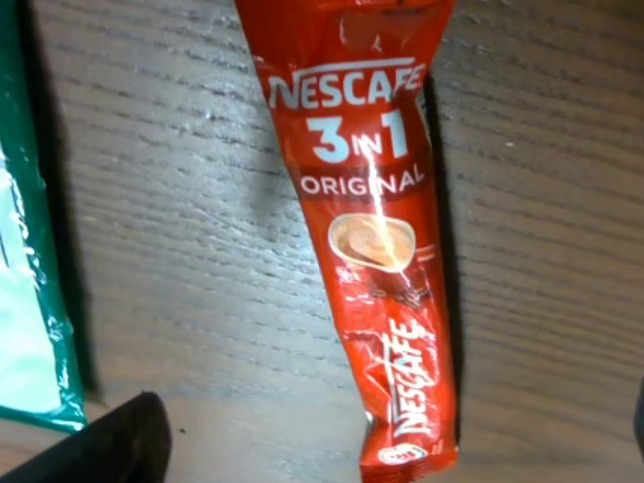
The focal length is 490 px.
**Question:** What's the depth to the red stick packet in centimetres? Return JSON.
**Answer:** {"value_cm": 7.5}

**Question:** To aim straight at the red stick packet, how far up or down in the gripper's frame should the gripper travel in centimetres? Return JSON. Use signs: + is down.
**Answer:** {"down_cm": -7.0}

